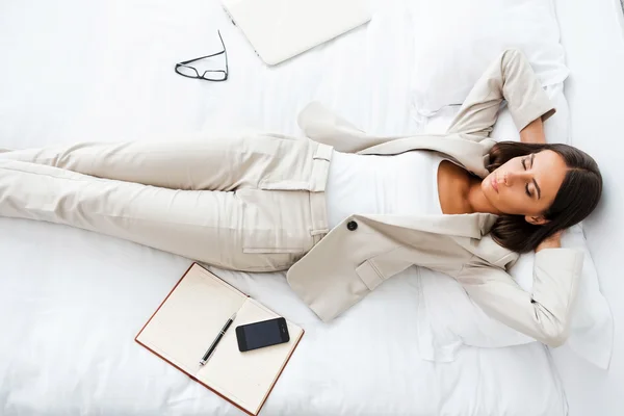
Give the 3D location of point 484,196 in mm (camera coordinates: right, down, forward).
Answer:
(481, -33, 1381)

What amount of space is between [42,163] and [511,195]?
1.23 meters

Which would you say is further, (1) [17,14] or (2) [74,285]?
(1) [17,14]

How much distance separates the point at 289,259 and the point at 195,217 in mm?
274

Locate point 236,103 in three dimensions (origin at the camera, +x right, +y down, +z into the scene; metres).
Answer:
(-0.24, -0.33, 1.57)

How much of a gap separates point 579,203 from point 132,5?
151 cm

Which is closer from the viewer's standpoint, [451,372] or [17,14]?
[451,372]

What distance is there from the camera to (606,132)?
1.28 m

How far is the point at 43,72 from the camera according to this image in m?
1.52

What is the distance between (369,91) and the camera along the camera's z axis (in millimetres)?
1638

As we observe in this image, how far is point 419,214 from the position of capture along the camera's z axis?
1326mm

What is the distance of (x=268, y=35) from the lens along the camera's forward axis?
5.48ft

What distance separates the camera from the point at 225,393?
119 centimetres

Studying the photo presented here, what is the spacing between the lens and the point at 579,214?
48.6 inches

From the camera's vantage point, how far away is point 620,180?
1206mm

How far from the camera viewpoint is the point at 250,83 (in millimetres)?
1610

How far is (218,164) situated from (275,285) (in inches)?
14.3

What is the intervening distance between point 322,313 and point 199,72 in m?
0.87

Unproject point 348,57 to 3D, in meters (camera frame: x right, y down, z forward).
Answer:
(0.13, -0.51, 1.67)

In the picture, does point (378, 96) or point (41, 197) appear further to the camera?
point (378, 96)

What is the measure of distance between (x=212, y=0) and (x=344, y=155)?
78 centimetres
